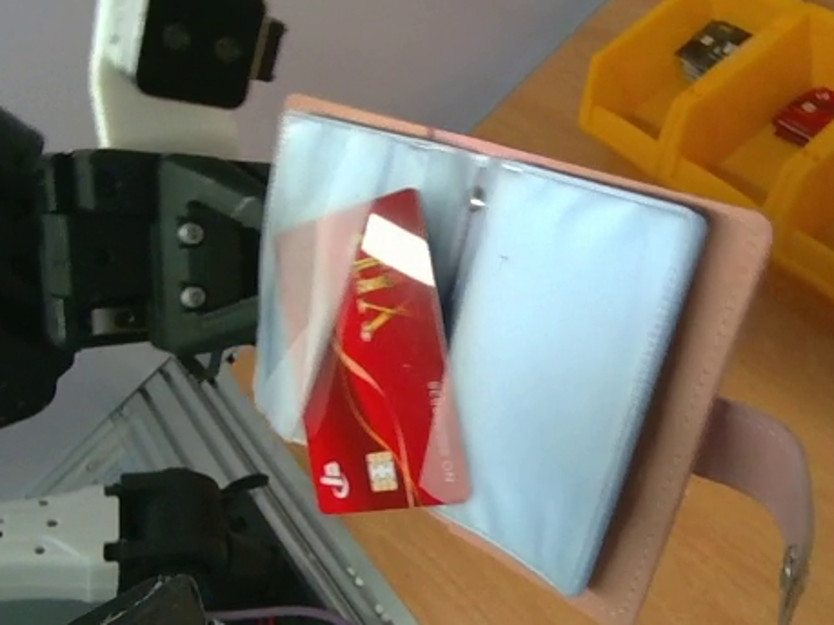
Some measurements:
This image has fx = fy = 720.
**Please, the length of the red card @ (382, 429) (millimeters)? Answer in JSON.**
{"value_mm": 69}

